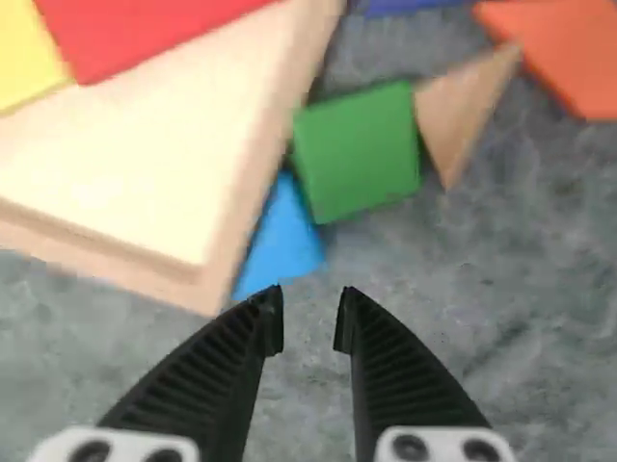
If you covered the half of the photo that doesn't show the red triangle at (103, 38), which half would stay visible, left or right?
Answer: Left.
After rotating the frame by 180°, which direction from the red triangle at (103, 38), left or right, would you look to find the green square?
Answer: Left.
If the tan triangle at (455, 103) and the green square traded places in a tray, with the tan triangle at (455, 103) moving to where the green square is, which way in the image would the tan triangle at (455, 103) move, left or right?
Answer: Left.
